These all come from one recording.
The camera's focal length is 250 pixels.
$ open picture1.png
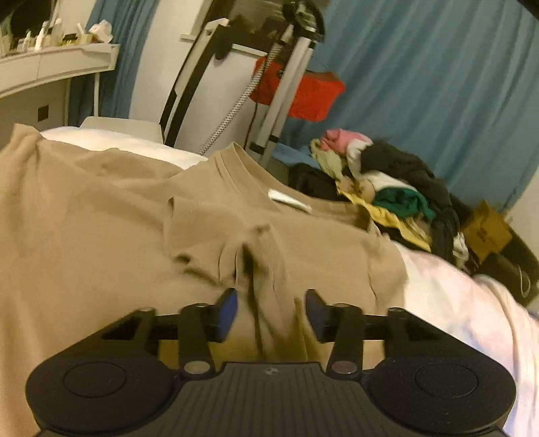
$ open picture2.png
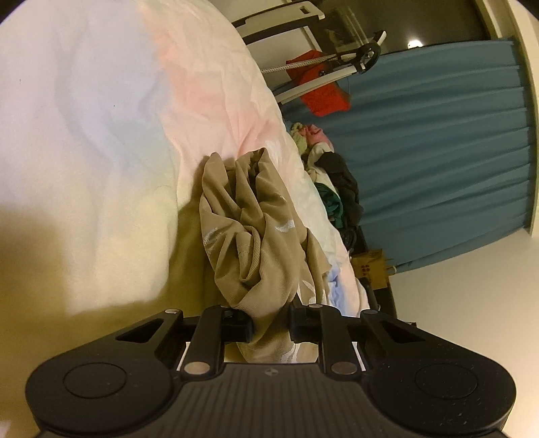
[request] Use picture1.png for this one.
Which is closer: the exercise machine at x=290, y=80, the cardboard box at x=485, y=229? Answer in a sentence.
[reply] Of the exercise machine at x=290, y=80 and the cardboard box at x=485, y=229, nearest the camera position is the exercise machine.
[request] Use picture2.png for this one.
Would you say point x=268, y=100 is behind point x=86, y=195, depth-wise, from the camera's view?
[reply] Yes.
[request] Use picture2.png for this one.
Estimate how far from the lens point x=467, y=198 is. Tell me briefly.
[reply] The distance from the camera to point x=467, y=198 is 1525 millimeters.
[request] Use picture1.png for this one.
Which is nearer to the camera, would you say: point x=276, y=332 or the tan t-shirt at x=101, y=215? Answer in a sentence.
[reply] Of the tan t-shirt at x=101, y=215 and point x=276, y=332, the one nearer the lens is point x=276, y=332.
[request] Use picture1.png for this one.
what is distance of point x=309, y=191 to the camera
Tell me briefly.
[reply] Point x=309, y=191 appears at a camera distance of 865 millimeters.
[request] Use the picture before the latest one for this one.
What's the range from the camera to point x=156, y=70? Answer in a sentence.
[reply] The estimated depth of point x=156, y=70 from the camera is 1127 millimeters.
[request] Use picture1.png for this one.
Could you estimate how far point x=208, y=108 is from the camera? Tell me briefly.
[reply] The distance between the lens and point x=208, y=108 is 1222 millimeters.
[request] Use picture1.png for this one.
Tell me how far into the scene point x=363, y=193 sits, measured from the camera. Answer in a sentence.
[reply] The estimated depth of point x=363, y=193 from the camera is 888 millimeters.
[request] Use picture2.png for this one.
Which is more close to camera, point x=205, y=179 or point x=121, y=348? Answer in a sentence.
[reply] Between point x=205, y=179 and point x=121, y=348, the one that comes first in depth is point x=121, y=348.
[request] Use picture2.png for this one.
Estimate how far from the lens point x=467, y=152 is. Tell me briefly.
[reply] Along the camera's viewing axis, point x=467, y=152 is 1332 millimeters out.
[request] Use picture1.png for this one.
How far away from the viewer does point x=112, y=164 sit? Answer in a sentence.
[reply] Relative to the camera, point x=112, y=164 sits at a depth of 205 millimeters.
